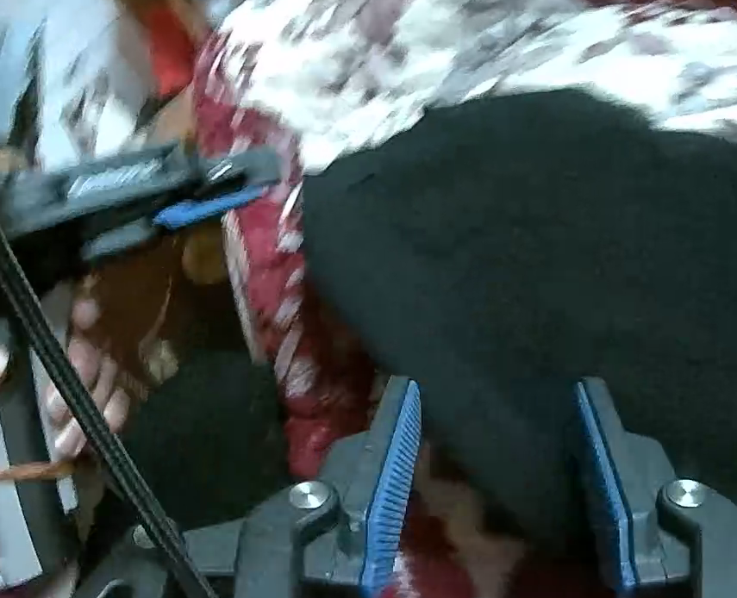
<question>Estimate depth: the point at column 315, row 441. I need it in cm.</question>
<answer>22.4 cm</answer>
<question>Find the distance between the point at column 373, row 574 and the camera. I need it in cm.</question>
<answer>7.0 cm</answer>
<question>how much deeper in the frame is the point at column 264, row 70 than the point at column 621, row 210
I need it in cm.</question>
<answer>32.4 cm</answer>
